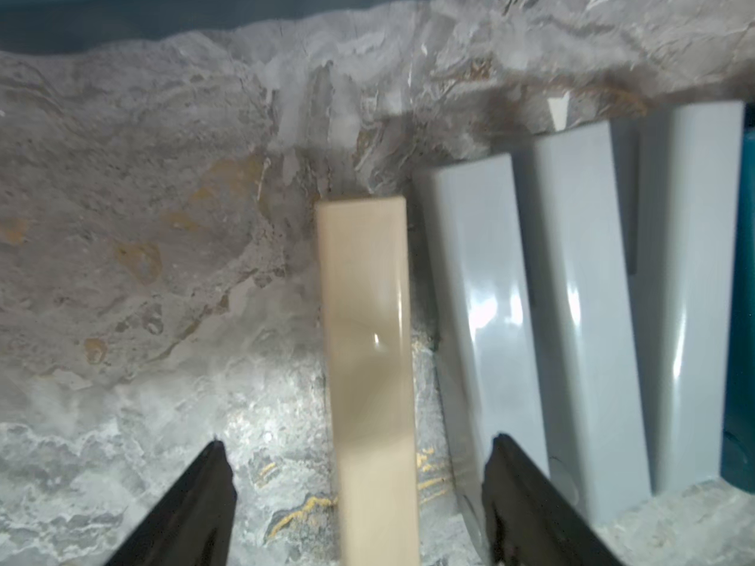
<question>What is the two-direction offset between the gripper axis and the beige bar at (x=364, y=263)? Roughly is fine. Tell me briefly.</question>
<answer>Roughly 1 millimetre right and 26 millimetres up.</answer>
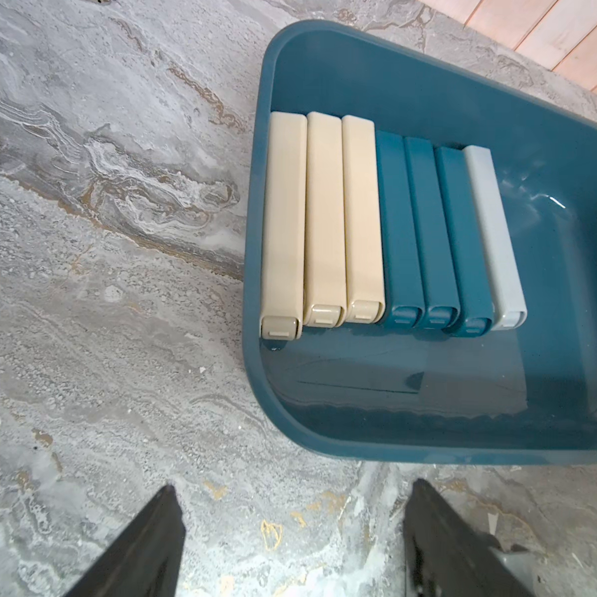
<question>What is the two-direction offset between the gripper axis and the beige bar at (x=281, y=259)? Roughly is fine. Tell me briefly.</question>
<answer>Roughly 9 millimetres left and 19 millimetres up.</answer>
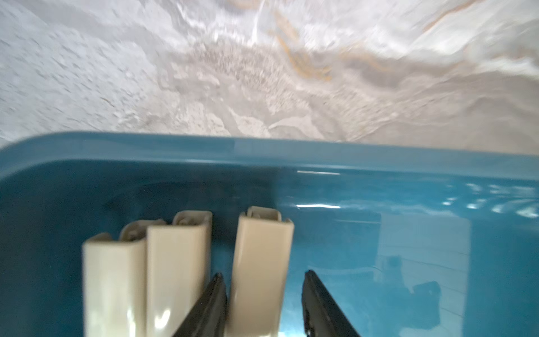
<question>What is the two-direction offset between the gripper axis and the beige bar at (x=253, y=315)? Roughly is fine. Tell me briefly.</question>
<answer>Roughly 5 millimetres left and 4 millimetres down.</answer>
